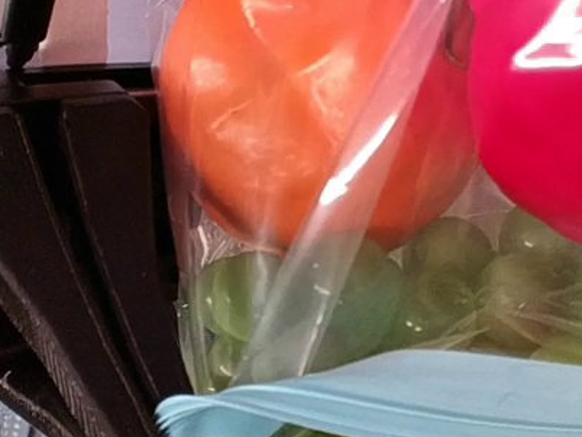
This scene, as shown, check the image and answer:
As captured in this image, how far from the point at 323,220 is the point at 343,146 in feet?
0.039

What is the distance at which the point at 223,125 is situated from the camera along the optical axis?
0.270 feet

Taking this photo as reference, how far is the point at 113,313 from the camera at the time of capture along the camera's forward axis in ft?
0.233

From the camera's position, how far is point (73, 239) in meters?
0.079

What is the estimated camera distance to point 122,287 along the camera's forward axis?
7.3cm

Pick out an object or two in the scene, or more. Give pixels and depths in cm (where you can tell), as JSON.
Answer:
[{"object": "orange fruit", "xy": [272, 100], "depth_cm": 7.8}, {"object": "blue zipper", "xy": [488, 405]}, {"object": "clear bag", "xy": [368, 167]}]

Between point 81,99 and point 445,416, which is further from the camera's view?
point 81,99

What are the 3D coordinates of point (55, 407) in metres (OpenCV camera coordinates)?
(-0.044, 0.035, 0.081)

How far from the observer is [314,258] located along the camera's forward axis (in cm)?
7.8

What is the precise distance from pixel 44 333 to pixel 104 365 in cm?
1.0

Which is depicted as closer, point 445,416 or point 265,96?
point 445,416

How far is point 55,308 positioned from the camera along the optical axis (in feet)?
0.219

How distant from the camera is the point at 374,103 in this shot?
7.3 centimetres

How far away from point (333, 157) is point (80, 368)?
0.049 metres

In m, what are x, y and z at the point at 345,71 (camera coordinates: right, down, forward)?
(0.008, -0.023, 0.074)

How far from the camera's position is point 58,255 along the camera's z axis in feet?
0.233
